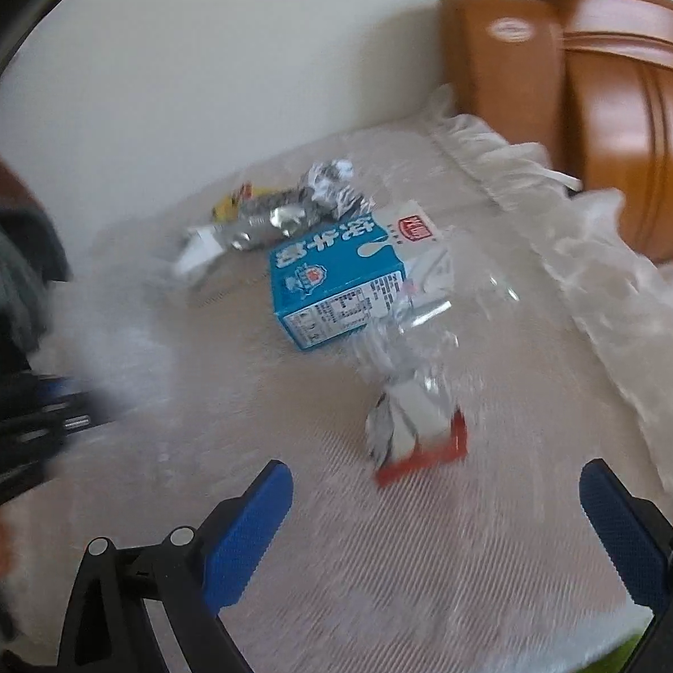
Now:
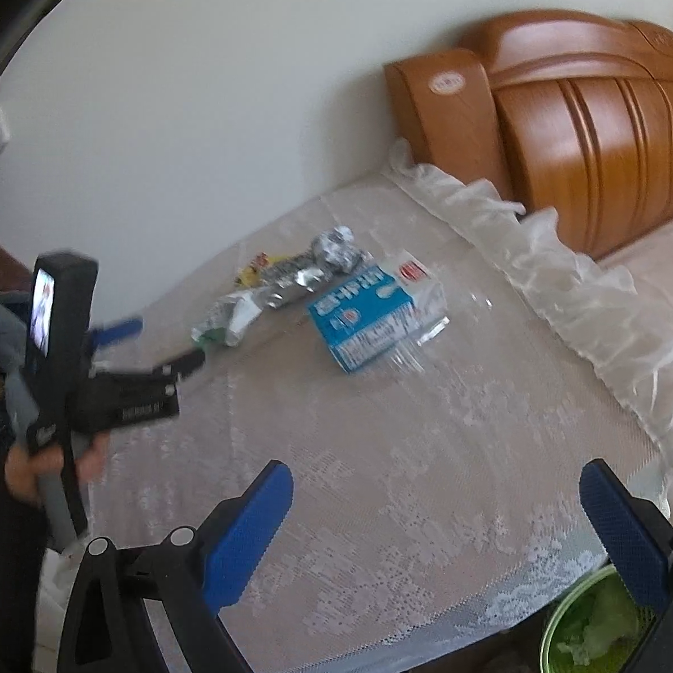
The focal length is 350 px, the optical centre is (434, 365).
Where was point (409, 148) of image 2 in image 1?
[453, 95]
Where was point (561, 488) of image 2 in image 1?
[552, 586]
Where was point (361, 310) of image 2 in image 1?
[329, 268]
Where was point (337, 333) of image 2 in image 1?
[289, 296]
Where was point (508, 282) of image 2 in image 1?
[544, 270]
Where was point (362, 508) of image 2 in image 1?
[278, 544]
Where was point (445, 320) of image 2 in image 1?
[446, 305]
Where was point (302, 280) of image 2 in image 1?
[276, 220]
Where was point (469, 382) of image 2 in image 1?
[460, 402]
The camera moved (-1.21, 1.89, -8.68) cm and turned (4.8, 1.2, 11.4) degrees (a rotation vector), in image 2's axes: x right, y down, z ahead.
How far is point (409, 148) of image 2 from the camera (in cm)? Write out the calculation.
Match in image 1: (453, 95)
Lens distortion: too large to triangulate
Estimated depth ≈ 48.4 cm
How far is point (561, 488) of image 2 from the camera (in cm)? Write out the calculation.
Match in image 1: (552, 586)
Lens distortion: too large to triangulate
Estimated depth ≈ 21.1 cm
